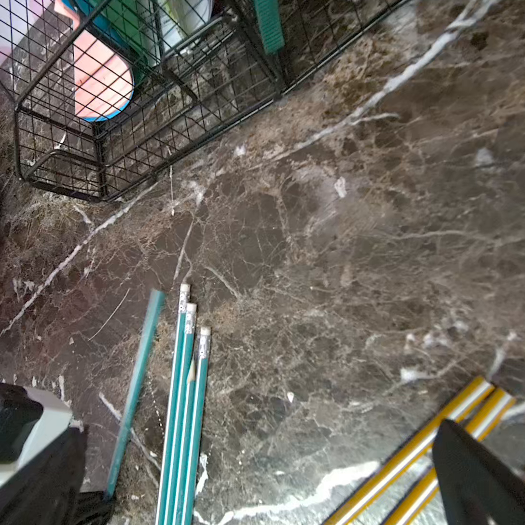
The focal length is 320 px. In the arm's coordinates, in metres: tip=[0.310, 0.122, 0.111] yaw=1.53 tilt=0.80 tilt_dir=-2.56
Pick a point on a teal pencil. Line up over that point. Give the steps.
Teal pencil: at (186, 287)
Spot straight below the gripper: (345, 388)
Offset right in the image ~ -0.109 m
Offset up in the image ~ 0.056 m
Image right, in the arm's axes = (cos(yaw), sin(yaw)) = (cos(1.53), sin(1.53)) = (0.041, 0.999)
Image up, in the arm's axes = (-sin(yaw), cos(yaw)) = (-0.999, 0.041)
Move = offset right * image right + offset up * image up = -0.109 * (0.041, 0.999) + 0.056 * (-0.999, 0.041) = (-0.060, -0.107) m
New position = tip + move = (0.310, 0.122) + (-0.060, -0.107) = (0.250, 0.015) m
Distance to move = sqrt((-0.060)**2 + (-0.107)**2) = 0.123 m
Lined up before the move (within 0.02 m)? 0.123 >= 0.02, so no
